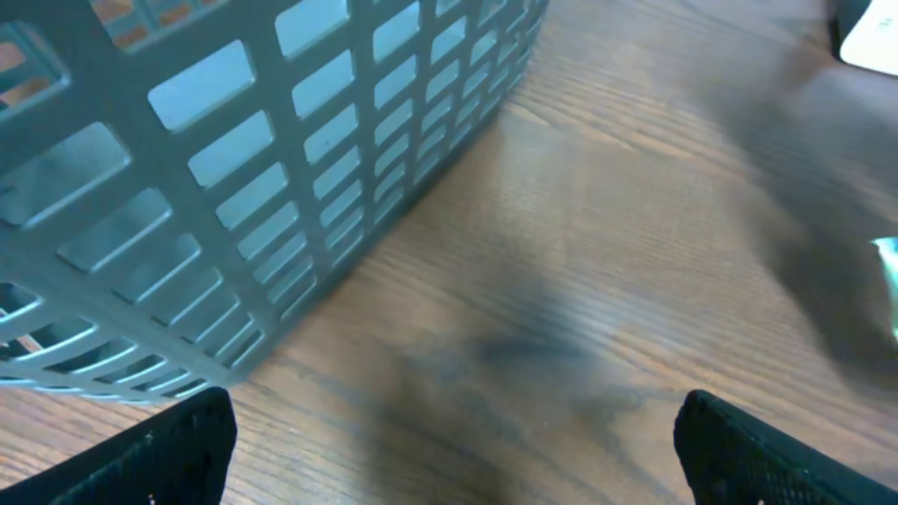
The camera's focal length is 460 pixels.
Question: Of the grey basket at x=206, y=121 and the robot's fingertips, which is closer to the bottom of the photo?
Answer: The robot's fingertips.

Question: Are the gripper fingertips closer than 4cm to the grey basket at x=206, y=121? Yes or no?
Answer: No.

